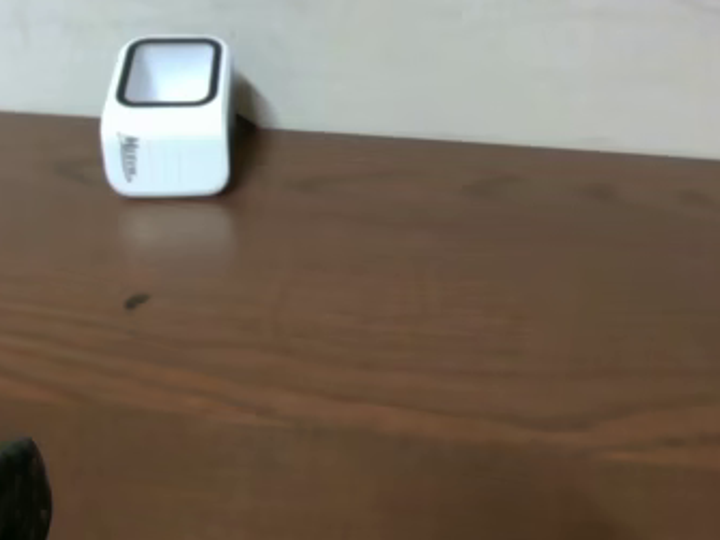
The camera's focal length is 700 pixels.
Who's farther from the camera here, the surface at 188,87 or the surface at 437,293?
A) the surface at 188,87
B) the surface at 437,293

A

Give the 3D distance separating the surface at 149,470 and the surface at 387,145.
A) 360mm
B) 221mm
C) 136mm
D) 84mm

A

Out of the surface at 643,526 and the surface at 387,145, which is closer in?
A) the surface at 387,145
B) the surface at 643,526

B

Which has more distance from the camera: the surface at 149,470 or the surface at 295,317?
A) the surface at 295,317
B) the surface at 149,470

A

